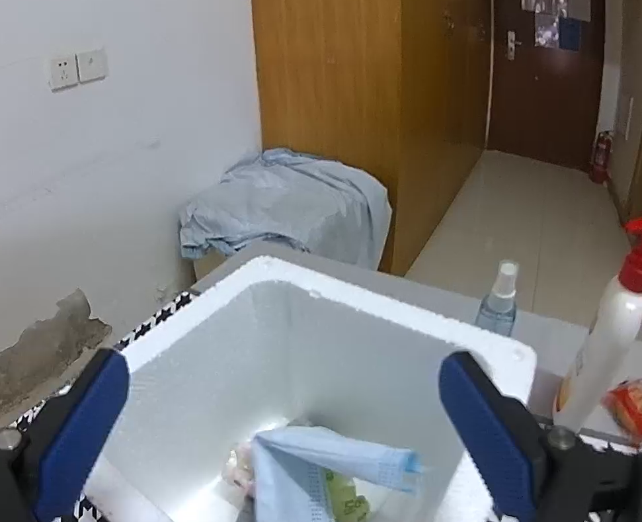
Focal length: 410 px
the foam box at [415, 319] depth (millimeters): 207
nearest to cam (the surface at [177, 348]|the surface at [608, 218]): surface at [177, 348]
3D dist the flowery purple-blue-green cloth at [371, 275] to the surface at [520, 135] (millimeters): Can't see any flowery purple-blue-green cloth
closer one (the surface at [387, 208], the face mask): face mask
